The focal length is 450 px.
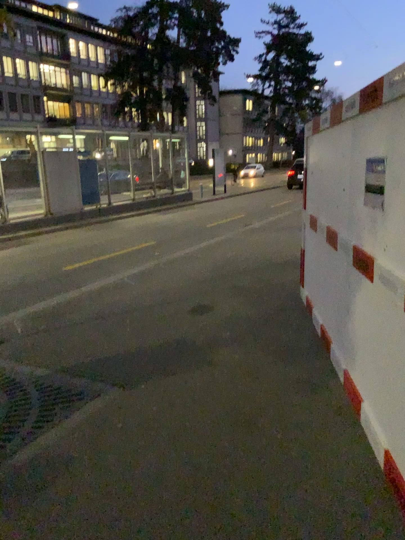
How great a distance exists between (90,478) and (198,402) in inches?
38.7

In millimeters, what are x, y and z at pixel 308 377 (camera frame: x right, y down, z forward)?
(848, 906, 3572)

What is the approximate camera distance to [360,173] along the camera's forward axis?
9.06ft

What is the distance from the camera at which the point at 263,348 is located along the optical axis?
4.19 m

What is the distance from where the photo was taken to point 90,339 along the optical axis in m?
4.53

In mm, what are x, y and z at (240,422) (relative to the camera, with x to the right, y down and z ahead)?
(261, 1059, 3004)

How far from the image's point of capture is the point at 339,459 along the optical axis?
2.58 metres

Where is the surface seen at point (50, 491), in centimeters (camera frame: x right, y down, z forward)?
(-82, 123, 242)

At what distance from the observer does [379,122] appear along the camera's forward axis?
241cm

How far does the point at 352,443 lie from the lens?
2.72 metres

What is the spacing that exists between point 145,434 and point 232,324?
6.80ft

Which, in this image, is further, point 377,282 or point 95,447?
point 95,447

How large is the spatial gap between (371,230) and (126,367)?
2.36 metres

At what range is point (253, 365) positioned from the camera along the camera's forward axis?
384 centimetres

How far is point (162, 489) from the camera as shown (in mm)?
2408

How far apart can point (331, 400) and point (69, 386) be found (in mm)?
2039

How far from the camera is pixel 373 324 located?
8.68 feet

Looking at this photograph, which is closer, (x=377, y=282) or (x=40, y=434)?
(x=377, y=282)

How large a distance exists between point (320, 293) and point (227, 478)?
7.40 ft

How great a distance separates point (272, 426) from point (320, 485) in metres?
0.59
